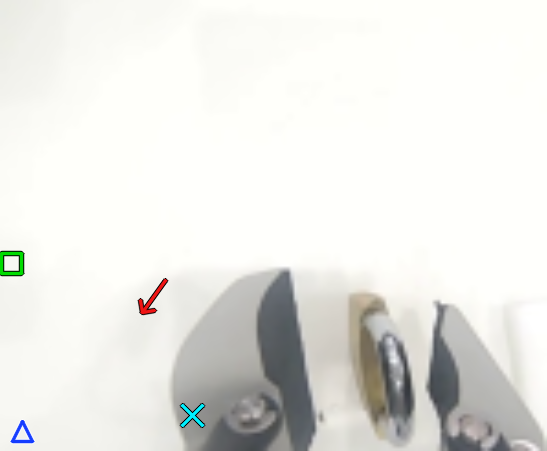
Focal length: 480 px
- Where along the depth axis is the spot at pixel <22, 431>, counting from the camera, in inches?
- Maybe 6.7 inches.
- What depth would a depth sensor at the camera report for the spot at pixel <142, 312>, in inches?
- Depth: 6.9 inches.
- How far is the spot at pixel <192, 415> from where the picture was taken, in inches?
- Estimated at 3.3 inches.
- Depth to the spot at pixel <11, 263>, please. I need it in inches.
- Roughly 7.0 inches from the viewpoint.
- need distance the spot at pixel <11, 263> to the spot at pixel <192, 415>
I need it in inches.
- Just about 4.7 inches.
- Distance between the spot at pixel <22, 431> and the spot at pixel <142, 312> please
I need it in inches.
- Somewhere around 2.3 inches.
